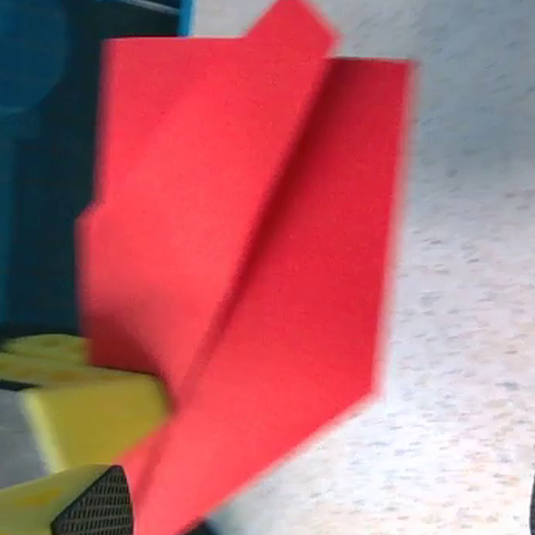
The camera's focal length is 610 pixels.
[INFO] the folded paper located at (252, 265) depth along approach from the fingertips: 9.5 centimeters
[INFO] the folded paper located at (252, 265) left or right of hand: left
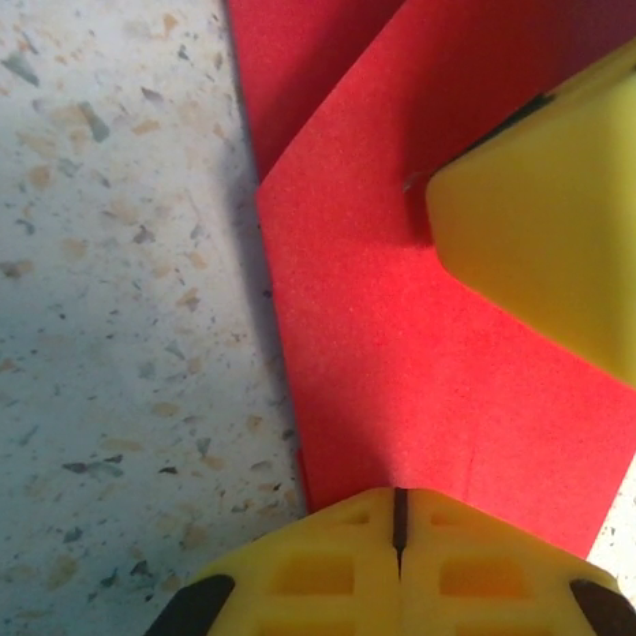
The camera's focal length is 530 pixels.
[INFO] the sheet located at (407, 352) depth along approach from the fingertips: 1.2 centimeters
